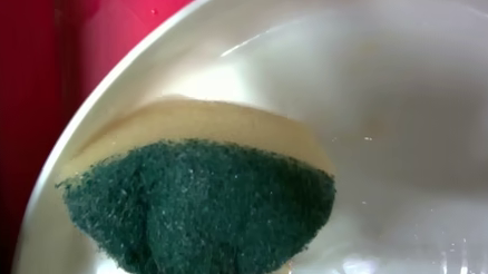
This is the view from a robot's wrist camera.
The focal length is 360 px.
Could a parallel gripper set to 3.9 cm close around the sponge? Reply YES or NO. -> NO
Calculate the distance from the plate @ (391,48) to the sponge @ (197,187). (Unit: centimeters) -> 5.9 cm
